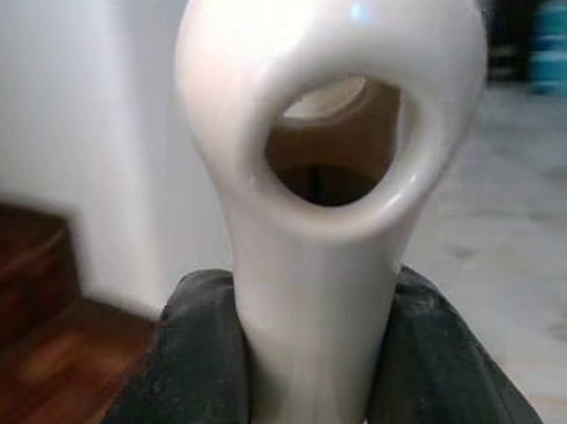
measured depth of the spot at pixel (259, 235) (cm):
6.4
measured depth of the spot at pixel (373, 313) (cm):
7.2
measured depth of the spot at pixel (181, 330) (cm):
7.5
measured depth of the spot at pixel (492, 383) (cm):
6.6
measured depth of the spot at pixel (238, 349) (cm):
7.4
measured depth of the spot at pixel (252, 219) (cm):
6.3
